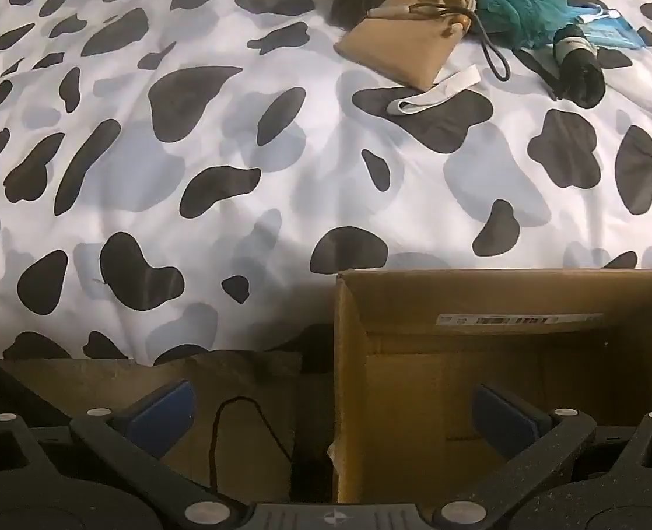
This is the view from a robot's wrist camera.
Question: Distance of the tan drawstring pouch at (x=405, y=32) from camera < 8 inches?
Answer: no

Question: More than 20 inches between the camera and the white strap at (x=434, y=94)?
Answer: no

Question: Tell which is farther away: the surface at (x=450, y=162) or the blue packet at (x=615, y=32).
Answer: The blue packet at (x=615, y=32) is the farther one.

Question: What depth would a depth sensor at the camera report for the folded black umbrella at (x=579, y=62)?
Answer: Roughly 11.4 inches from the viewpoint.

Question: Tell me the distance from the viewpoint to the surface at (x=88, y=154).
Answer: It's roughly 12.2 inches from the lens.

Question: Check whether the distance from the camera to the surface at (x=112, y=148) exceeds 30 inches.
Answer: no

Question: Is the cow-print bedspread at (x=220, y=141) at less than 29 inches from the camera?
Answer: yes

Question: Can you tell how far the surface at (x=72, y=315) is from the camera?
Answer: Approximately 12.5 inches.

